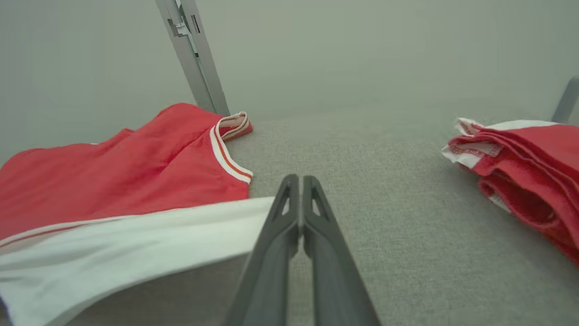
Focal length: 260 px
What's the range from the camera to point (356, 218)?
208mm.
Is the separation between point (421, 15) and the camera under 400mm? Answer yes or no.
No.
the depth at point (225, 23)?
554mm.
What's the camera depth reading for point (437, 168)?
243mm.
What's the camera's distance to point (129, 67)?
604mm.
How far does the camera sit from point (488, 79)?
633mm.
